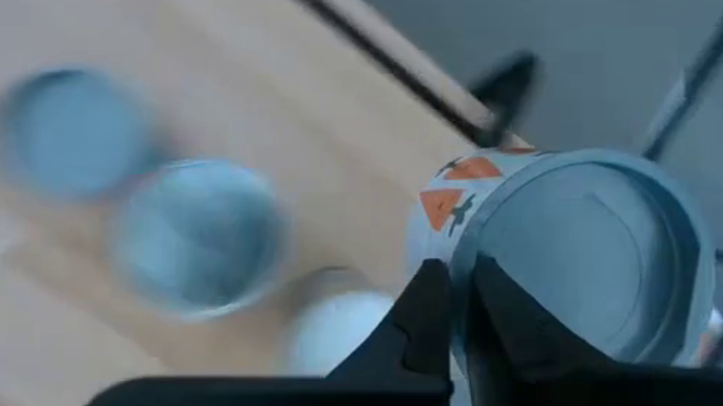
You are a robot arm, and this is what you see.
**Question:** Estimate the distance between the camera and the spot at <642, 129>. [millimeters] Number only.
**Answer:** 1238

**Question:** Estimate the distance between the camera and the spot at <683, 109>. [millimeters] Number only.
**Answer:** 1264

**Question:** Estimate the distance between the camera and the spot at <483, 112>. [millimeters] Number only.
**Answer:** 344

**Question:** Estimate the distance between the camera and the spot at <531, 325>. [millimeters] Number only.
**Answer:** 71

